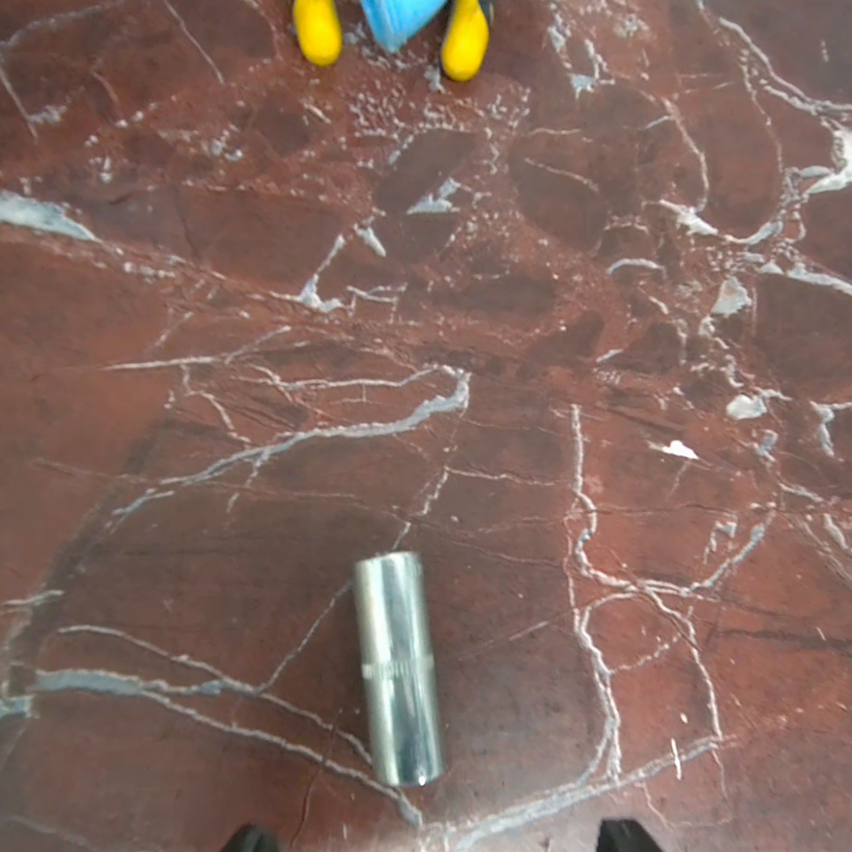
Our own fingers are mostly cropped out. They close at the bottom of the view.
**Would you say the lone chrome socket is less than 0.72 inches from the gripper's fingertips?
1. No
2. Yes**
1

